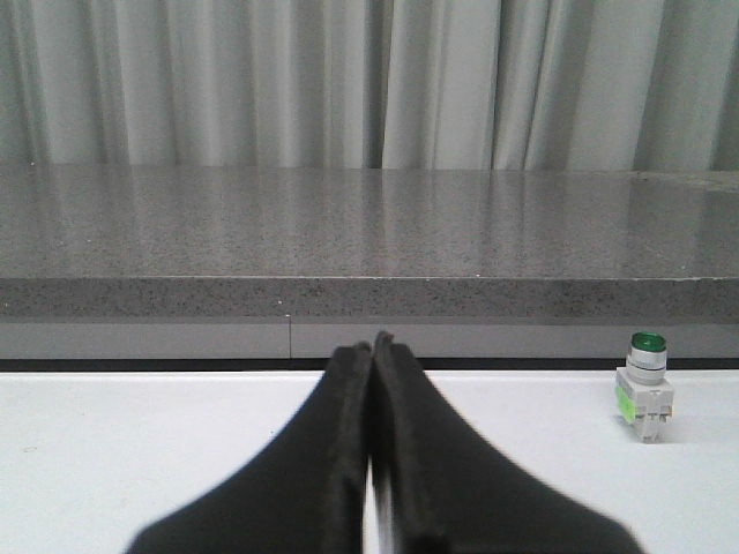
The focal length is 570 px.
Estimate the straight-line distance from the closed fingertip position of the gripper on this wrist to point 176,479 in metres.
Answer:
0.329

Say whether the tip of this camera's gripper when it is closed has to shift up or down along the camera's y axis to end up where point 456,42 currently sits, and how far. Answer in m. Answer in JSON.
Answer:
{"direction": "up", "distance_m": 0.414}

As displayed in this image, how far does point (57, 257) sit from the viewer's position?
54.4cm

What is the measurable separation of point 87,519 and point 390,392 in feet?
1.152

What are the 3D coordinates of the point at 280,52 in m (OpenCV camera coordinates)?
(-0.164, -0.365, 1.038)

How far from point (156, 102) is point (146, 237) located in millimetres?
551

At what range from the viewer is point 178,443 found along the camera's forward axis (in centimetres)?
42.9

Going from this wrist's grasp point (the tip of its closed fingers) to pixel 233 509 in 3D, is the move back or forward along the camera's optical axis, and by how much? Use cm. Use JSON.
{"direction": "back", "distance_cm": 5.8}

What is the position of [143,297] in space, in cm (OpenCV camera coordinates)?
(-19.9, 3.8, 50.3)

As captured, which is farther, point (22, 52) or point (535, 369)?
point (22, 52)

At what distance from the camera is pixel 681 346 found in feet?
1.759

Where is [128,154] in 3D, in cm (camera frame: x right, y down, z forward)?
(-45.6, -18.8, 108.2)

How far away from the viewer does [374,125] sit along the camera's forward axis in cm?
110.8

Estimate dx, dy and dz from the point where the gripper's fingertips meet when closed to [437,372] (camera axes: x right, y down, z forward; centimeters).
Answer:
(6.3, 7.9, 42.3)

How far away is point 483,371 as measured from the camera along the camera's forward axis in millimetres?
542

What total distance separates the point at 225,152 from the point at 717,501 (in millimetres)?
953

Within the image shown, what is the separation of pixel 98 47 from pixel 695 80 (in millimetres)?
1140

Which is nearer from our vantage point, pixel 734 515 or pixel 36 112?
pixel 734 515

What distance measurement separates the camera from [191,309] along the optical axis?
20.02 inches

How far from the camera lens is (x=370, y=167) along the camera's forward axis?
1.120m

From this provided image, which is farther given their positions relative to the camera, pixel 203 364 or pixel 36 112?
pixel 36 112

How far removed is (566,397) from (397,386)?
1.486 ft

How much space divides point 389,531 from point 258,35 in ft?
3.530

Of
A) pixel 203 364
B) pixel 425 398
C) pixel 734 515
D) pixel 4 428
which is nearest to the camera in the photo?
pixel 425 398

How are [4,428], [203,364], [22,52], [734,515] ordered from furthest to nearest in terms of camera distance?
[22,52], [203,364], [4,428], [734,515]

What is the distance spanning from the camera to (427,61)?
3.481 ft

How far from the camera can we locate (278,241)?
610mm
